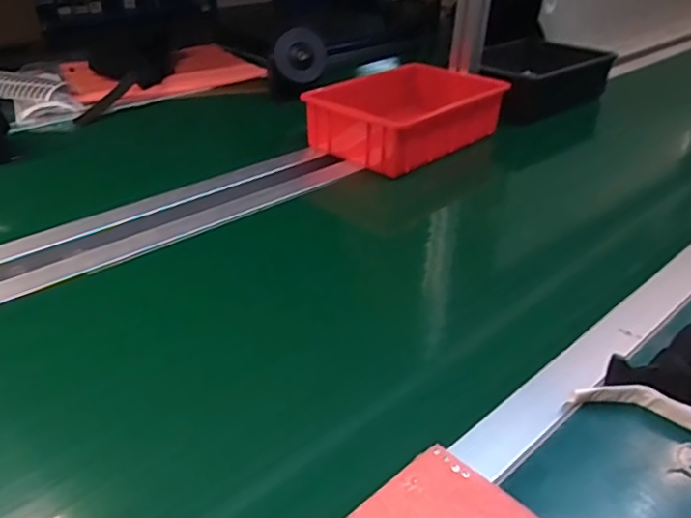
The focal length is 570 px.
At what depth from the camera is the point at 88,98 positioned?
42.49 inches

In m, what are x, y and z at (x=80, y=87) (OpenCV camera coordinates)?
(-0.535, -0.347, 1.111)

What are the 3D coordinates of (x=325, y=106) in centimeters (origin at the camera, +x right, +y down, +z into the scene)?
(-3.2, -23.5, 87.5)

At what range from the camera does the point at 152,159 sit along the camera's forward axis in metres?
1.235

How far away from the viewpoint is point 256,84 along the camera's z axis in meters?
1.273

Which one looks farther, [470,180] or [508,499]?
[470,180]

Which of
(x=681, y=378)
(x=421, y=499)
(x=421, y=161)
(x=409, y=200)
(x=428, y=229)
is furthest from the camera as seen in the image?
(x=428, y=229)

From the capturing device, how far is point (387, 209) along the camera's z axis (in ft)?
3.015

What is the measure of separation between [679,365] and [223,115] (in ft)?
3.540

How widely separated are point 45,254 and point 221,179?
259 mm

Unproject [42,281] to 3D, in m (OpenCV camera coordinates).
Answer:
(-0.327, 0.024, 0.591)

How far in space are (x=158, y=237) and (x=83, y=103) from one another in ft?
1.739

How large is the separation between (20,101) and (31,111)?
0.054m

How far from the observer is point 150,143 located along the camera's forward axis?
48.17 inches

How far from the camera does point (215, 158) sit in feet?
4.382

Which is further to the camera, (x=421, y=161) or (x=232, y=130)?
(x=232, y=130)

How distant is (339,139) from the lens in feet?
2.894

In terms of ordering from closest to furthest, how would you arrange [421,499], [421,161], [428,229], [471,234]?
[421,499], [421,161], [428,229], [471,234]

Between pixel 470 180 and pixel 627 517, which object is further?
pixel 470 180

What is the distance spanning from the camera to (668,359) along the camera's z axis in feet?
1.552

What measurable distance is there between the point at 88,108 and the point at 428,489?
37.53 inches

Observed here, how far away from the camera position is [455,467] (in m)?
0.391

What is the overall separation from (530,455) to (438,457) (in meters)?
0.071
